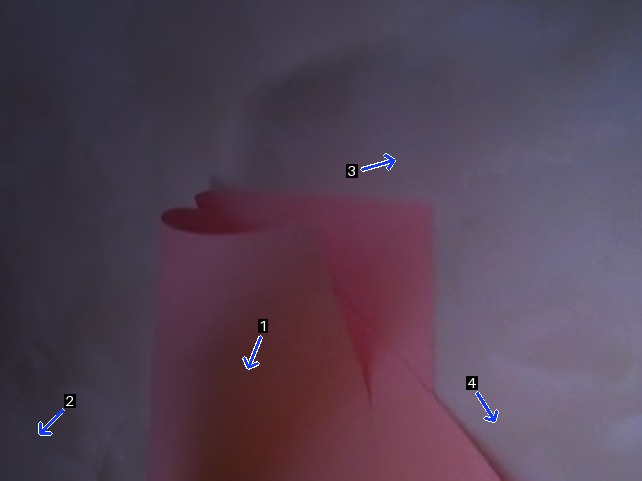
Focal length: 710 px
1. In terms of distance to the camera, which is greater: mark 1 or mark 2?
mark 2
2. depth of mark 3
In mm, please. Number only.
64
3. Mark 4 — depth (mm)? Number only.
65
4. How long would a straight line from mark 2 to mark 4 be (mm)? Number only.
91
